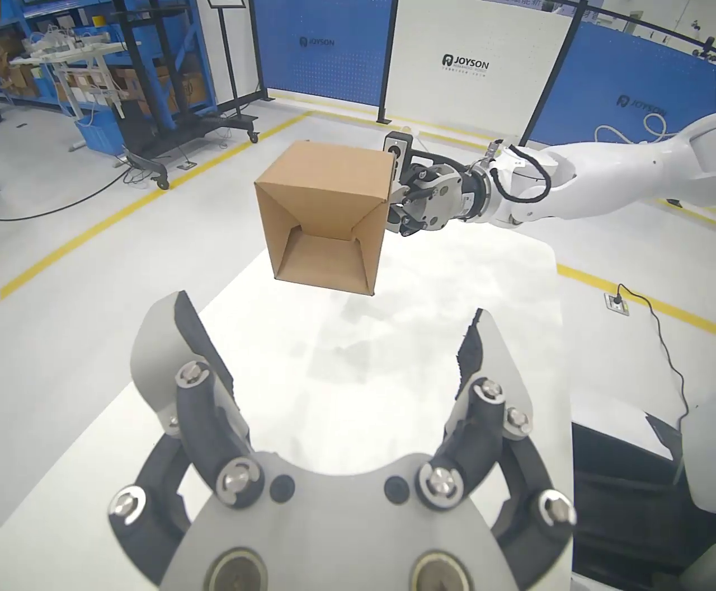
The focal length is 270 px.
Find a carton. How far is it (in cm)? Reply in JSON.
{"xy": [321, 197], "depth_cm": 16.1}
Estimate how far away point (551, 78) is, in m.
2.007
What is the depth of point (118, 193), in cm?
175.2
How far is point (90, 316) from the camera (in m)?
1.128
